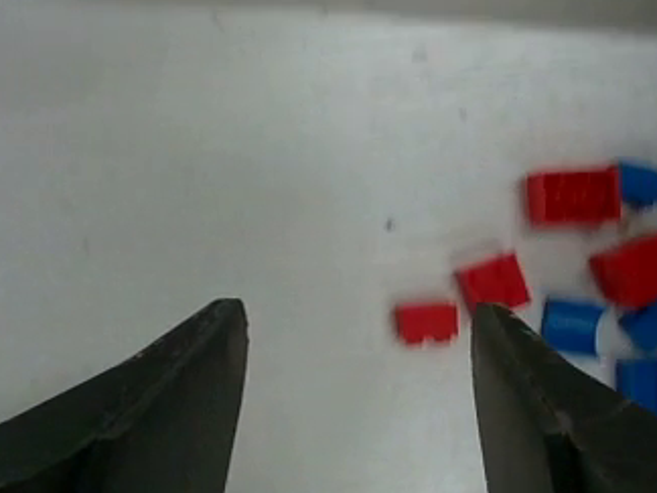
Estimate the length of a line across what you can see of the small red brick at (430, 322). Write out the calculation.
Physical span ≈ 1.8 cm
Endpoints: (394, 325), (459, 320)
Apparent span = sqrt((459 - 394)^2 + (325 - 320)^2) = 65 px
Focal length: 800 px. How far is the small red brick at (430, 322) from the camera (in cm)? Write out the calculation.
Depth = focal length * physical span / apparent span = 800 * 1.8 / 65 = 22.2 cm
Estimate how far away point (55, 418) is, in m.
0.088
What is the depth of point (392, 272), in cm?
22.2
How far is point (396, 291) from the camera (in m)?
0.222
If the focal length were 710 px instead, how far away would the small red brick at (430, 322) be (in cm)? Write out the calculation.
Depth = focal length * physical span / apparent span = 710 * 1.8 / 65 = 19.7 cm
